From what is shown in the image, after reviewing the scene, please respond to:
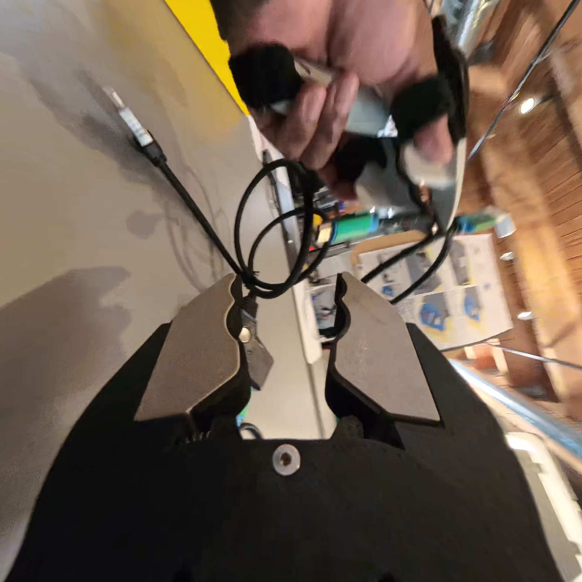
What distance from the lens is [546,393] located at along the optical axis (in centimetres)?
350.6

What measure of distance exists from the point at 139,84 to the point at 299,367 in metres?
0.467

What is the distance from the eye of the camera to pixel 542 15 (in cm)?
224.3

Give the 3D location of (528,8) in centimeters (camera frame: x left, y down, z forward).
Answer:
(-238.5, -283.1, 244.8)

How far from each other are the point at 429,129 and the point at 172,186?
8.75 inches

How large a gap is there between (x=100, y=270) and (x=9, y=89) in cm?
10.4

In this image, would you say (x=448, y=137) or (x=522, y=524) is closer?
(x=522, y=524)

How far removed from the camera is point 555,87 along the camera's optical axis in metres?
2.367

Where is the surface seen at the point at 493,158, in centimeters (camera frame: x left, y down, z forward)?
(-246.2, -160.1, 296.2)

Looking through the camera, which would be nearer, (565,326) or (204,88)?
(204,88)

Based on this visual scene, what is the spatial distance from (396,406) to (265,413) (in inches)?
11.45

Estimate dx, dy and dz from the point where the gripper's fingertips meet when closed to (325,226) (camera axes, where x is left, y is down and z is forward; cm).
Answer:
(-2.3, -3.2, 1.0)

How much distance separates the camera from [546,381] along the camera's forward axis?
3455 mm

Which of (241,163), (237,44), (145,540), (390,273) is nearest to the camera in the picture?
(145,540)

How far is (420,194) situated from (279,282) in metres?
0.335

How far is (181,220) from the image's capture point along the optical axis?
243 millimetres

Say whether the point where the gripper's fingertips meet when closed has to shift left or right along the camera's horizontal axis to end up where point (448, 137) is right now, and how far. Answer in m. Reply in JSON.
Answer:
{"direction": "right", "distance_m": 0.095}

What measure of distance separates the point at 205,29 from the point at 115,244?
1.221 ft

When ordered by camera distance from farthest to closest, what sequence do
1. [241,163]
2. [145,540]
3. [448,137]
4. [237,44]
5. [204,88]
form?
[241,163] > [204,88] > [448,137] > [237,44] > [145,540]

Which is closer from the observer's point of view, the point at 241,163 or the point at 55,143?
the point at 55,143

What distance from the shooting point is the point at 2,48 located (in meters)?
0.133

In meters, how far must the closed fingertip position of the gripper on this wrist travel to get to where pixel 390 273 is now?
0.561

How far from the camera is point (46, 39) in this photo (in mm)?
158

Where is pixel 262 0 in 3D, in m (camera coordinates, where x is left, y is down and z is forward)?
(0.012, -0.124, 0.104)

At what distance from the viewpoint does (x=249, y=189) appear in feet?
0.923

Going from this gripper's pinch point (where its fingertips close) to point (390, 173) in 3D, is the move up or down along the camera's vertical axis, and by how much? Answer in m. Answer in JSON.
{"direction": "up", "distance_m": 0.080}

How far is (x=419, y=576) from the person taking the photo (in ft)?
0.120
